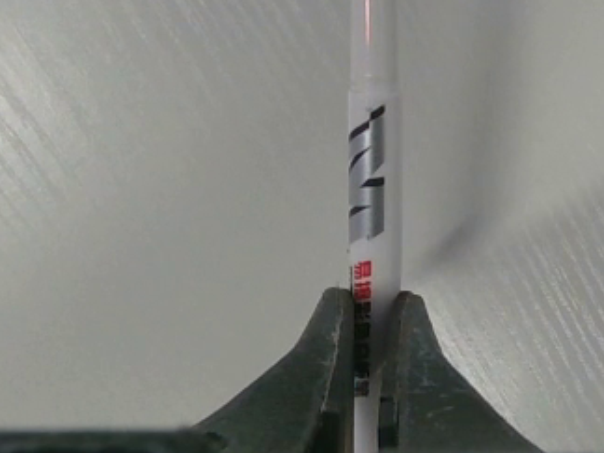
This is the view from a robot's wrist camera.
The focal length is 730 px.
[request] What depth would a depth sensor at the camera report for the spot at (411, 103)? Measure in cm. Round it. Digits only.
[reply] 18
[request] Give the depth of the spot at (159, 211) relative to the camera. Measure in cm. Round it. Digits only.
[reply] 19
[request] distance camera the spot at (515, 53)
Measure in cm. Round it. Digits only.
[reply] 17
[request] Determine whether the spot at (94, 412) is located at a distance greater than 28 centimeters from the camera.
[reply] nope
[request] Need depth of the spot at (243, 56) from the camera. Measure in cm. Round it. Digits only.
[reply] 18
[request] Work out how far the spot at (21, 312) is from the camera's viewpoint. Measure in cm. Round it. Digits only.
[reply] 20
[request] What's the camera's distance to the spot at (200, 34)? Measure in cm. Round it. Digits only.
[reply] 18
